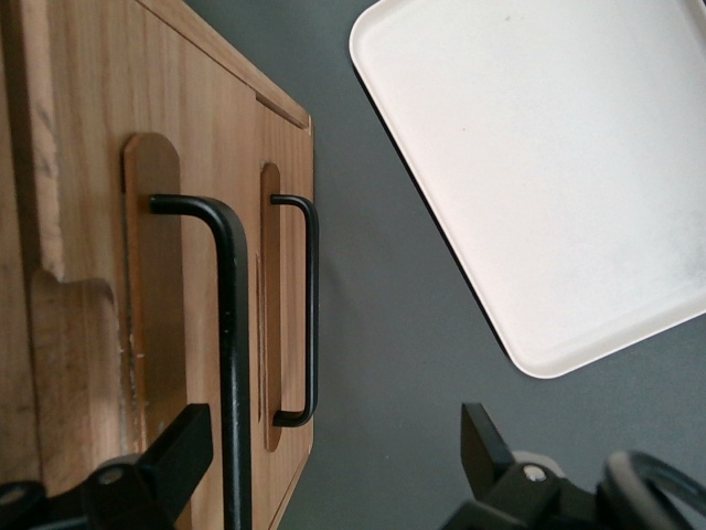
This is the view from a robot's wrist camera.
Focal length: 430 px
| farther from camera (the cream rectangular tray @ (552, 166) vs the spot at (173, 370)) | The cream rectangular tray @ (552, 166) |
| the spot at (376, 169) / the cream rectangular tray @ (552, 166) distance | 15.9cm |
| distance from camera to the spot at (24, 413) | 11.3cm |
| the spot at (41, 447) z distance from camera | 11.8cm |
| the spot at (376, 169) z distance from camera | 40.6cm |
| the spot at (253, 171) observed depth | 26.0cm |
